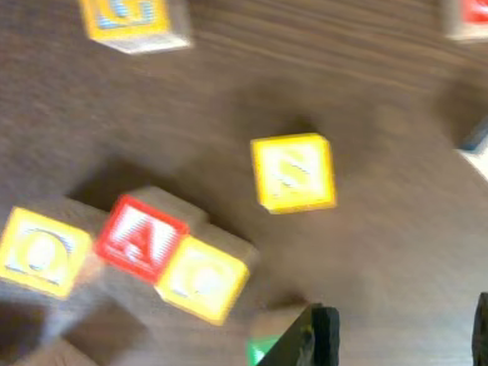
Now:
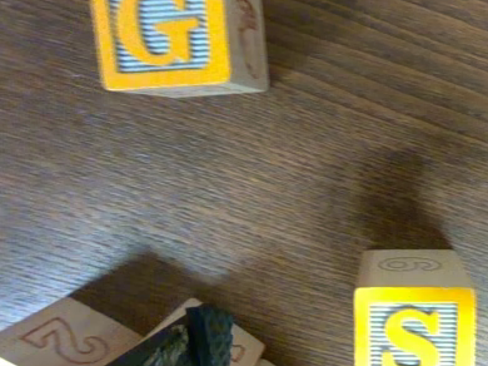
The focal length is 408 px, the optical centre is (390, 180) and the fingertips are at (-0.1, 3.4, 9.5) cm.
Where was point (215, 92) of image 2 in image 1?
[157, 44]
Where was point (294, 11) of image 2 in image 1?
out of view
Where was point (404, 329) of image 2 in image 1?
[285, 163]
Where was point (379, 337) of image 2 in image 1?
[271, 172]
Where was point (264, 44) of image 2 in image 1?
[186, 13]
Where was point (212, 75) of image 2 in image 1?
[156, 28]
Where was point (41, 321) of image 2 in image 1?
[54, 205]
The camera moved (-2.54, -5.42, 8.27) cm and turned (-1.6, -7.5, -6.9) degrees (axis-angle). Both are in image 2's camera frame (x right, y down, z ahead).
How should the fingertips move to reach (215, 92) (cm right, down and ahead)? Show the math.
Match in image 1: (157, 44)
Lens distortion: small
Without the rotation = (157, 44) rotated by (1.6, 7.5, 6.9) degrees = (238, 17)
Disparity in y = 17 − 92 = -75 px
Pixels from centre = 17 − 180 = -163 px
Depth = (focal length × move down − pixels from centre × move ahead) / disparity = (408 × (-5.42) − (-163) × 8.27) / (-75) = (-2211.36 − (-1348.01)) / (-75) = -863.35 / (-75) = 11.5 cm
Right of the camera = (x − centre x) × depth / focal length = (215 − 390) × 11.5 / 408 = -4.9 cm
Down from the camera = (y − centre y) × depth / focal length = (92 − 180) × 11.5 / 408 = -2.5 cm
From the fingertips = (right, down, depth) − fingertips = (-4.9, -2.5, 11.5) − (-0.1, 3.4, 9.5) = (-4.8, -5.9, 2.0) cm
Between the fingers? no
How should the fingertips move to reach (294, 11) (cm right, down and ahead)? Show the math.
Match in image 1: out of view, so can't triangulate
Depth by eye ≈ 12.3 cm
Right of the camera = (x − centre x) × depth / focal length = (294 − 390) × 12.3 / 408 = -2.9 cm
Down from the camera = (y − centre y) × depth / focal length = (11 − 180) × 12.3 / 408 = -5.1 cm
From the fingertips = (right, down, depth) − fingertips = (-2.9, -5.1, 12.3) − (-0.1, 3.4, 9.5) = (-2.8, -8.5, 2.8) cm
Between the fingers? no
